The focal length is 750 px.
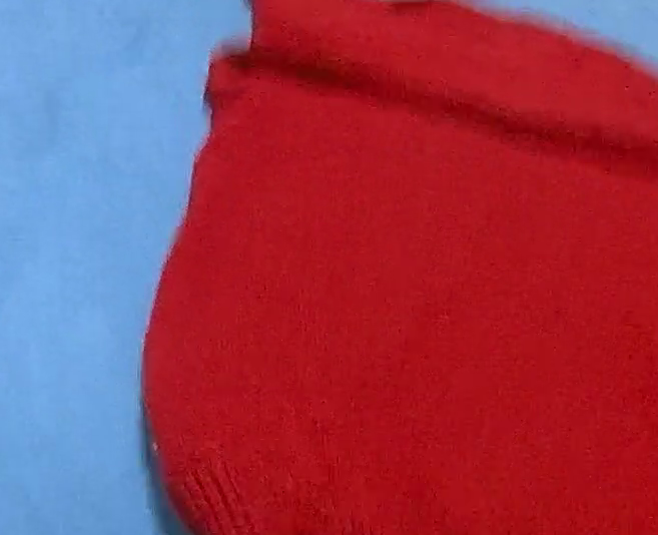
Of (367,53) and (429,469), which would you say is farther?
(367,53)

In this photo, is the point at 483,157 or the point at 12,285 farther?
the point at 483,157

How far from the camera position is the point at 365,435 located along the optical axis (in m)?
0.184

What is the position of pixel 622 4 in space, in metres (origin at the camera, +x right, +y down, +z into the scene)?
(0.331, -0.312, 0.768)

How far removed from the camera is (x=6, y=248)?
0.240 metres

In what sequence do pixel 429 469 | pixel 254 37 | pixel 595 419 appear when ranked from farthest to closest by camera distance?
pixel 254 37, pixel 595 419, pixel 429 469

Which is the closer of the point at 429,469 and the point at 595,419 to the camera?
the point at 429,469

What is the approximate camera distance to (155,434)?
6.80 inches

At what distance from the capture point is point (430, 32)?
431 mm

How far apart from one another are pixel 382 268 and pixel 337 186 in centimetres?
4.9

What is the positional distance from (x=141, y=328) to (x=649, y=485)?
0.160 m

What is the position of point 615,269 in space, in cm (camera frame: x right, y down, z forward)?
(11.7, -0.3, 29.1)

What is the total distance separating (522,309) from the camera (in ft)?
0.812

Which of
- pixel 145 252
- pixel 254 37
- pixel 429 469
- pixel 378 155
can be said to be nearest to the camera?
pixel 429 469

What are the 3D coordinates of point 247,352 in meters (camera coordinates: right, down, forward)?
(-0.022, 0.023, 0.198)

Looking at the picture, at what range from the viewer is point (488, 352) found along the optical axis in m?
0.224

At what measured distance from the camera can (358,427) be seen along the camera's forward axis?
7.30 inches

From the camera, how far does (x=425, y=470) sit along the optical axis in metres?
0.180

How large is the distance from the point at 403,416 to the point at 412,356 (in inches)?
0.98

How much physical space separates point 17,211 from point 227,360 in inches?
4.57

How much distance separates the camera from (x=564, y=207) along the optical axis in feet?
1.033

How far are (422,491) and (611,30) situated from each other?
61.0cm

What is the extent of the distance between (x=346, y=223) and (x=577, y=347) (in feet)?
0.293
